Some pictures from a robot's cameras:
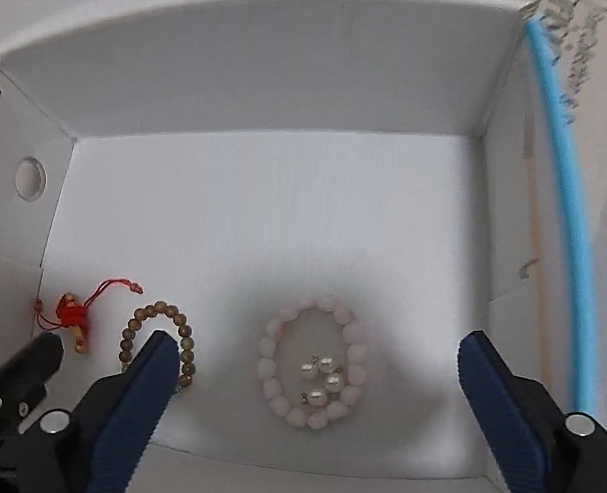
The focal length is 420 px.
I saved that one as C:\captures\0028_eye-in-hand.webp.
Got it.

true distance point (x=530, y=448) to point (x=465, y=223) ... 198 mm.
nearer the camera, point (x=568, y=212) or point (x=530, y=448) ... Point (x=530, y=448).
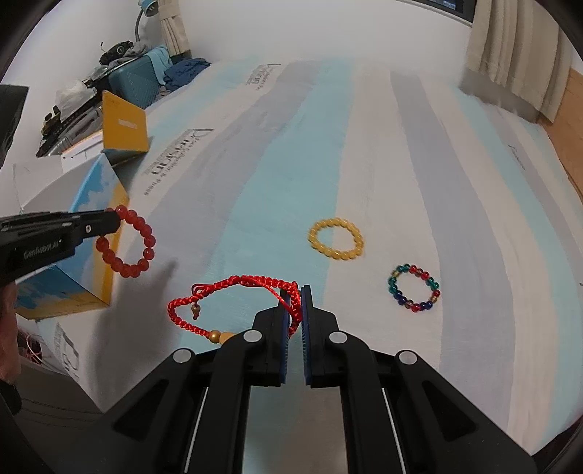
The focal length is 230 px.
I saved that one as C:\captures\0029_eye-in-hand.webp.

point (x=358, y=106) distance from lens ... 554 mm.
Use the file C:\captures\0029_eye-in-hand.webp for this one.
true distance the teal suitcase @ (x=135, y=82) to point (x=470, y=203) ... 1291 mm.
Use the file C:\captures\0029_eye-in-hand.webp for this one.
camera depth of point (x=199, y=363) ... 65 mm.
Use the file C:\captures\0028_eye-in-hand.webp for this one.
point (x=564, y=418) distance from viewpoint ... 69 mm.
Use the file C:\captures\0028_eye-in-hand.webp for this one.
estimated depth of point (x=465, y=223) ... 248 mm.
